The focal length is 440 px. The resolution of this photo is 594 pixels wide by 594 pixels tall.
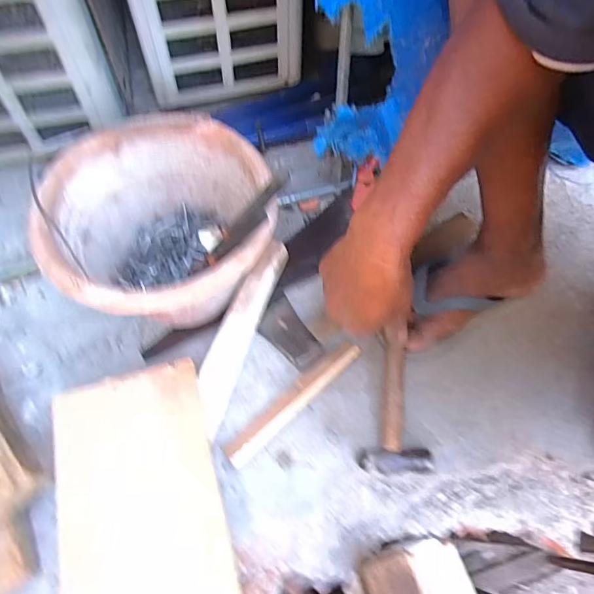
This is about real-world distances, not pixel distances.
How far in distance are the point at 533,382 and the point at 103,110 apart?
27.50 inches

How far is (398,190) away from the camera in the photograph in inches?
13.43

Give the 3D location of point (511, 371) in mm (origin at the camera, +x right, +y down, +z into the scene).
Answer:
(274, 95, 562)

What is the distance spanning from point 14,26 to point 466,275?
61.8cm

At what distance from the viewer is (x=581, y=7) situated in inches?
9.28

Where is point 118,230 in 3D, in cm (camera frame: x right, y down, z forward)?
(-23.8, -8.9, 58.7)

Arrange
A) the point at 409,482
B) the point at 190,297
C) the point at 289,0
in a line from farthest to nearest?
the point at 289,0, the point at 409,482, the point at 190,297

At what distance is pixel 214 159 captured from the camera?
537 millimetres

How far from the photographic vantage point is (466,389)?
1.800 ft

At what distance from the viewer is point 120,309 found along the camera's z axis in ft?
1.333

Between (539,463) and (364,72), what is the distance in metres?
0.661

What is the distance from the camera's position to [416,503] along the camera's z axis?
0.505 metres

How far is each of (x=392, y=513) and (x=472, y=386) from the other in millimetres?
181

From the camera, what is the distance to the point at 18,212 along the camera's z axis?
2.185 feet

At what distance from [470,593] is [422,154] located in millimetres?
1424

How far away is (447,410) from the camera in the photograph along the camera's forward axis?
0.533 meters

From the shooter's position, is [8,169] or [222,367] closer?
[222,367]

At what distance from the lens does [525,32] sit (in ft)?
0.899

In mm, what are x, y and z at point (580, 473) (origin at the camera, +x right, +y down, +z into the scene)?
(338, 211, 525)

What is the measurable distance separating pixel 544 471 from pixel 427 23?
1.732 ft

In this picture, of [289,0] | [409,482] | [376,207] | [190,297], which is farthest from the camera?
[289,0]

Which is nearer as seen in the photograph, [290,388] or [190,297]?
[190,297]
